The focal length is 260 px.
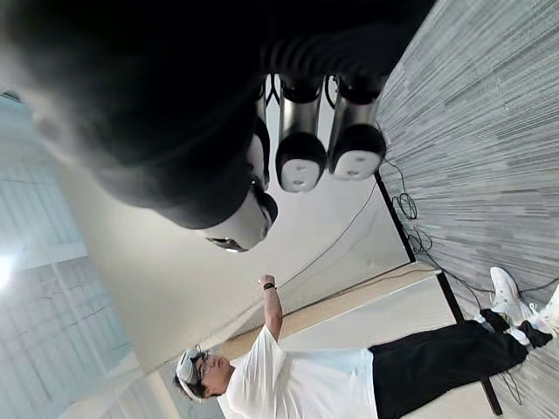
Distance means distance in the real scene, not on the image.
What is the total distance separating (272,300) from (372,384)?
55.4cm

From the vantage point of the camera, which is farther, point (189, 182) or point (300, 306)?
point (300, 306)

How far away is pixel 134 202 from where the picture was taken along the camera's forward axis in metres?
0.072

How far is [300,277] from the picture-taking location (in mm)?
1914

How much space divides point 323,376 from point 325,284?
91.8cm

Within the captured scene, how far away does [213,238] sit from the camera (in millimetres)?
105

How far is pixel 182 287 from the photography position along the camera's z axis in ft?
6.624

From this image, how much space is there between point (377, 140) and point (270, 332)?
1.203 metres

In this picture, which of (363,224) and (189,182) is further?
(363,224)

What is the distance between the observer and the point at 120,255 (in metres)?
2.096

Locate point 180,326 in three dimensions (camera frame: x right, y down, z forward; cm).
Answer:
(-70.6, 81.7, 202.2)

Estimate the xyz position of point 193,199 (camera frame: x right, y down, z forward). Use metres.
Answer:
(-0.023, -0.006, 0.076)

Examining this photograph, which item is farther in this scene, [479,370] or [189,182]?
[479,370]

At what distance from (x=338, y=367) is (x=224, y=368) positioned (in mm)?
552

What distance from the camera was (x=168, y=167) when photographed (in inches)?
2.52

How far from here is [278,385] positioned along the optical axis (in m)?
1.046

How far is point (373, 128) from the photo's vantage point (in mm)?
103

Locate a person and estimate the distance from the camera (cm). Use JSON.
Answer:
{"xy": [324, 381], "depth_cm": 99.8}
